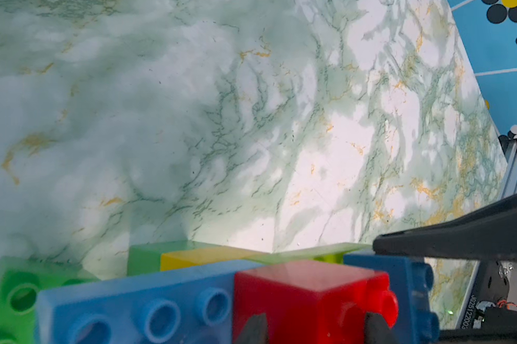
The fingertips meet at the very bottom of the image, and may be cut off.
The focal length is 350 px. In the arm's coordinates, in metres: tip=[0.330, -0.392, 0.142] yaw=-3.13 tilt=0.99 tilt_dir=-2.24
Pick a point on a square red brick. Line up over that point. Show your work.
Square red brick: pixel (316, 298)
Spot straight below the gripper: (306, 333)
Gap right in the image: about -0.005 m (measured in the arm's xy plane; from this camera angle, the point appears right of the landing spot)
Gap up in the image: about 0.010 m
Image right, in the arm's axes = (cos(yaw), sin(yaw)) = (cos(-3.13), sin(-3.13)) = (-1.000, -0.012)
Image up, in the arm's axes = (-sin(yaw), cos(yaw)) = (0.012, -1.000)
Move = gap right * image right + gap up * image up = -0.005 * (-1.000, -0.012) + 0.010 * (0.012, -1.000) = (0.005, -0.010) m
Goal = tip + move = (0.330, -0.392) + (0.005, -0.010) = (0.335, -0.402) m
Distance to move = sqrt(0.005^2 + (-0.010)^2) = 0.011 m
Already lined up (within 0.02 m)? 0.011 < 0.02, so yes
